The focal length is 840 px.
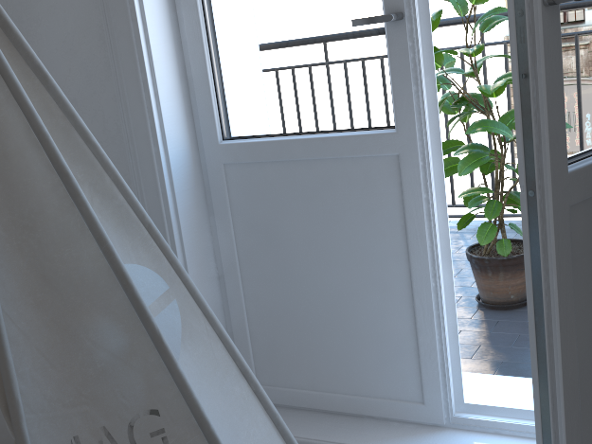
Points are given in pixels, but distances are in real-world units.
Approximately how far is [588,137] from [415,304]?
811 millimetres

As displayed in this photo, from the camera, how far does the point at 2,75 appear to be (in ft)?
4.76

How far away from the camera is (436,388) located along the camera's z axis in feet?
7.02

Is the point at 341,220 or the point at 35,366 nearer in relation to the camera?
the point at 35,366

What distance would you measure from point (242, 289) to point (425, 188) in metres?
0.62

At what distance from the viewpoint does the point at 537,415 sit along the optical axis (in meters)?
1.47

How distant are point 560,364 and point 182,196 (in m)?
1.16

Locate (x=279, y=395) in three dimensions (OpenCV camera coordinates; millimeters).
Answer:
(-46, 492, 2373)

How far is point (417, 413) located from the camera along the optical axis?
2.18 m

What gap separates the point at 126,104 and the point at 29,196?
727 mm

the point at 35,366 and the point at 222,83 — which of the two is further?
the point at 222,83

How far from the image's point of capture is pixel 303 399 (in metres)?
2.34

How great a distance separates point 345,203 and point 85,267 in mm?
826

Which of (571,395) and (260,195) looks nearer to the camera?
(571,395)

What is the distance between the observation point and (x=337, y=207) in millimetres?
2138

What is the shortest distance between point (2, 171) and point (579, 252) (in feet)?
3.24

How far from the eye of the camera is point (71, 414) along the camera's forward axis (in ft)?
4.62

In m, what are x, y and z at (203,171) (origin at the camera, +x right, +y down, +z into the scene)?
(-0.26, -0.14, 2.30)

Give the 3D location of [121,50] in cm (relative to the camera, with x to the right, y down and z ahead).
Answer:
(-44, -43, 212)

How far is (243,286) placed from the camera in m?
2.34

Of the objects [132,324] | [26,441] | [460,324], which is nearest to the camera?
[26,441]

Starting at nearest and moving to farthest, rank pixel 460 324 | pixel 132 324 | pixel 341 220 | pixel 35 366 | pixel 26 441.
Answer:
pixel 26 441 → pixel 35 366 → pixel 132 324 → pixel 341 220 → pixel 460 324

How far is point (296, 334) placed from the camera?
2.30 meters
